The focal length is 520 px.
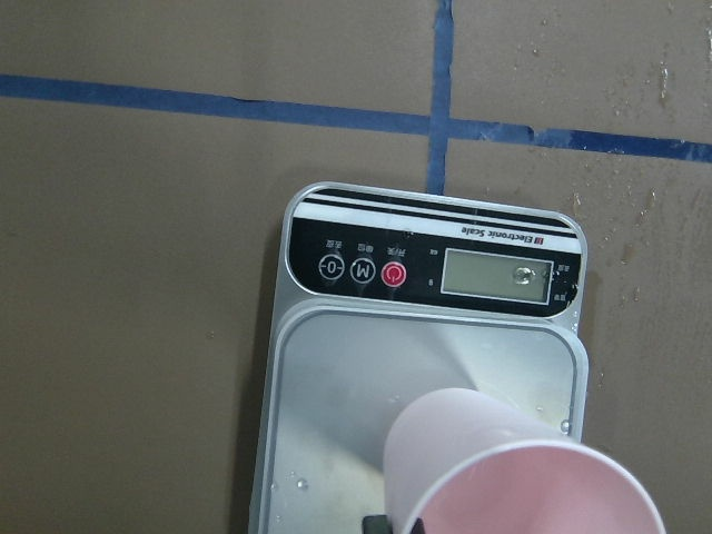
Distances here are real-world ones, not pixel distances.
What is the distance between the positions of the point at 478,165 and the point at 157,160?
157 millimetres

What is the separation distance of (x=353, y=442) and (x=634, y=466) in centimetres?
16.8

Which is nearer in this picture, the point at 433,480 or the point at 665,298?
the point at 433,480

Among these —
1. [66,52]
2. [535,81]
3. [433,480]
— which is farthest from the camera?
[535,81]

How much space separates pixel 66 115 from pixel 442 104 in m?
0.178

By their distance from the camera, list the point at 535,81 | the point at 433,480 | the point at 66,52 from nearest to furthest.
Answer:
the point at 433,480 → the point at 66,52 → the point at 535,81

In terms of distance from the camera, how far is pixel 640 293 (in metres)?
0.280

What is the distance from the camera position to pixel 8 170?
23.3cm

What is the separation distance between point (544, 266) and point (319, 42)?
15.3cm

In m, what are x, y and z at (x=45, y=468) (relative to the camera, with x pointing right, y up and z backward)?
(-0.146, -0.093, -0.241)

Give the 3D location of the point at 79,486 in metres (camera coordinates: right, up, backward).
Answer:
(-0.131, -0.103, -0.244)

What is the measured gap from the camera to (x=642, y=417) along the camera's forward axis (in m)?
0.283

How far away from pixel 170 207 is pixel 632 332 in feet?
0.813

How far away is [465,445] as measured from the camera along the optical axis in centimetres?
17.2

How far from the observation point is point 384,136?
256mm

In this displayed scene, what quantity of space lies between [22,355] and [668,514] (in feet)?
1.137

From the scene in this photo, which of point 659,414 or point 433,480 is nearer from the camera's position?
point 433,480

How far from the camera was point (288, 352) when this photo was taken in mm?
225

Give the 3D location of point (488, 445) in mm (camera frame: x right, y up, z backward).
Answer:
(43, -57, -167)

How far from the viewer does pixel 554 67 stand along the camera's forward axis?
267 mm

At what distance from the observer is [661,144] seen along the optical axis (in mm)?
277

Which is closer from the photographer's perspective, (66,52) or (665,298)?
(66,52)

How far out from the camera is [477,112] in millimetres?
262
